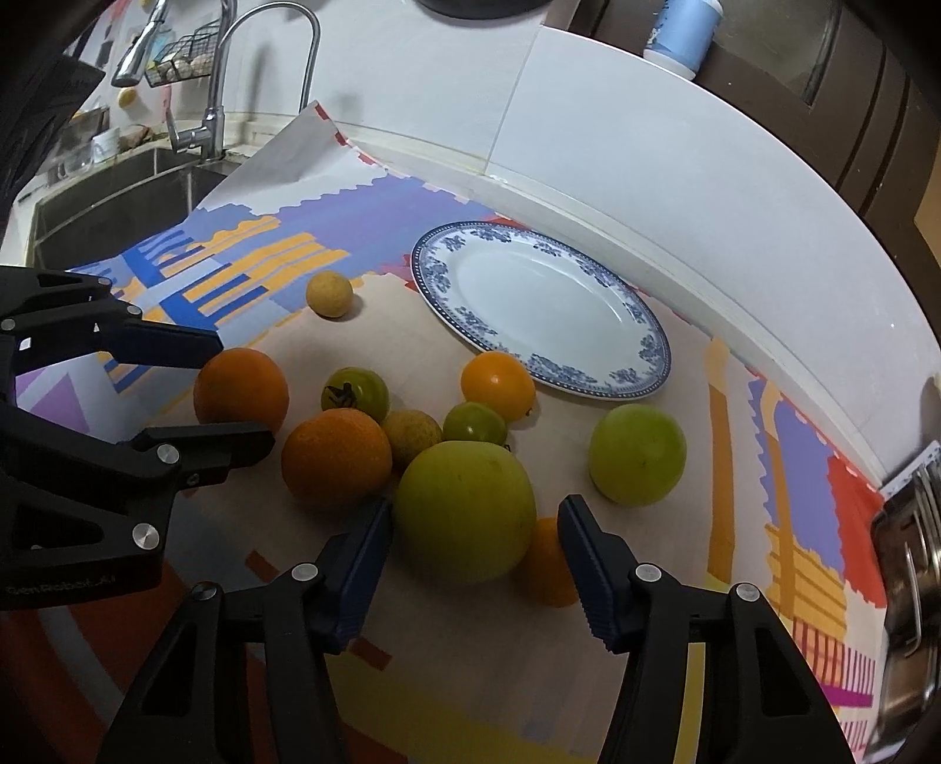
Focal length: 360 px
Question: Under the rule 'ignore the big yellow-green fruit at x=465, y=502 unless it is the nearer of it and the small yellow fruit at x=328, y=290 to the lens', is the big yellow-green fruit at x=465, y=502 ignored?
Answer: No.

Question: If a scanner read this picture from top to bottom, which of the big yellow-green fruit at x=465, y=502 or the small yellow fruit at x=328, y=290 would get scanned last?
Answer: The big yellow-green fruit.

